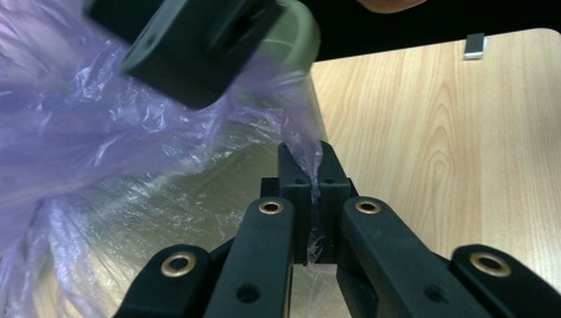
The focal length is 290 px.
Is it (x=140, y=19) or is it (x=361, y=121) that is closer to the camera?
(x=140, y=19)

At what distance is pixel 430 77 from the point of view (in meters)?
0.384

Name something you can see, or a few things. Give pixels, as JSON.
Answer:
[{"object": "bag", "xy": [99, 131]}]

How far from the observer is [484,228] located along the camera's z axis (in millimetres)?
237

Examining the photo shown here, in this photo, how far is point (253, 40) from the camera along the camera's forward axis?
0.223ft

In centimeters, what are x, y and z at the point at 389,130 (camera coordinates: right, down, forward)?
(13.4, -3.5, 35.3)

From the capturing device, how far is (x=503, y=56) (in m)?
0.358

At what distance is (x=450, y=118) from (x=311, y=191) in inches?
12.14

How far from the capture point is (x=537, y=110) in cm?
29.0

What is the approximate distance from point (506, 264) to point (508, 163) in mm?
266

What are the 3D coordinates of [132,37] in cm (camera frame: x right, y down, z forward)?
(-4.6, -3.8, 8.9)

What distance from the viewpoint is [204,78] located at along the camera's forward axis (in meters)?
0.067

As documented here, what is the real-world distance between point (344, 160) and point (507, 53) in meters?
0.248

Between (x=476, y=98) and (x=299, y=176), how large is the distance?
33.4cm

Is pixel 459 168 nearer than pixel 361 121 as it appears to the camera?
Yes

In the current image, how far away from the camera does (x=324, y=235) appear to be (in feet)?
0.291

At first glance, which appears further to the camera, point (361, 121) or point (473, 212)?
point (361, 121)

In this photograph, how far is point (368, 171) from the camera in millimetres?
323
